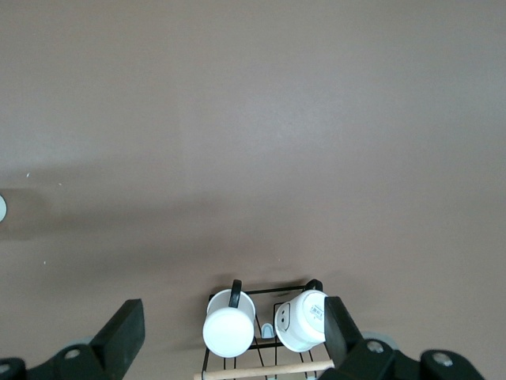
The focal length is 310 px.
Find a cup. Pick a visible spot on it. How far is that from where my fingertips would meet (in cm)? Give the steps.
Where the fingertips would meet: pixel (234, 302), depth: about 16.4 cm
Cup: pixel (229, 328), depth: about 51.0 cm
Forward = object depth - fingertip depth = 51.0 - 16.4 = 34.6 cm
Right of the fingertips: about -3.2 cm
Down from the fingertips: about 16.9 cm
Straight-line distance = sqrt(forward^2 + right^2 + down^2) = sqrt(34.6^2 + (-3.2)^2 + 16.9^2) = 38.6 cm
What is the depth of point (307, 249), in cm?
65.7
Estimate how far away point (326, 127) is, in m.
0.626
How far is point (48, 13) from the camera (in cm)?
58.0
